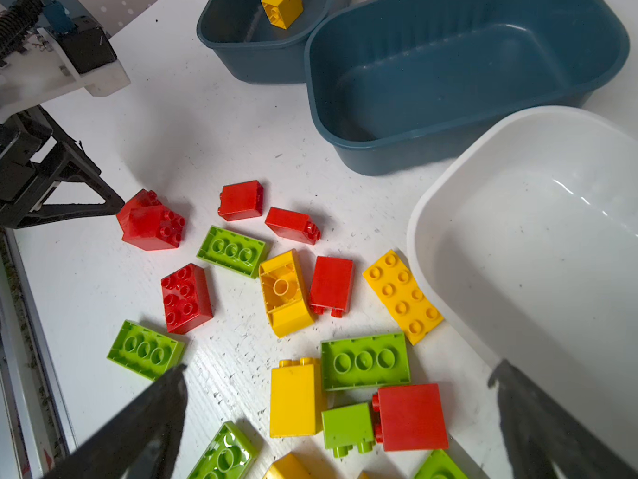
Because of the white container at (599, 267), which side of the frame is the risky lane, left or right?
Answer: right
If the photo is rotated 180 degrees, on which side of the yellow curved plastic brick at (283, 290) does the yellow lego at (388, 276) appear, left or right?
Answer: left
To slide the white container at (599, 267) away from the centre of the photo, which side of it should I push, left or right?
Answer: left
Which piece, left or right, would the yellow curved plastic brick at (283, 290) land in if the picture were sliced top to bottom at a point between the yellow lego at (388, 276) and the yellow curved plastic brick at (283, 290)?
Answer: left
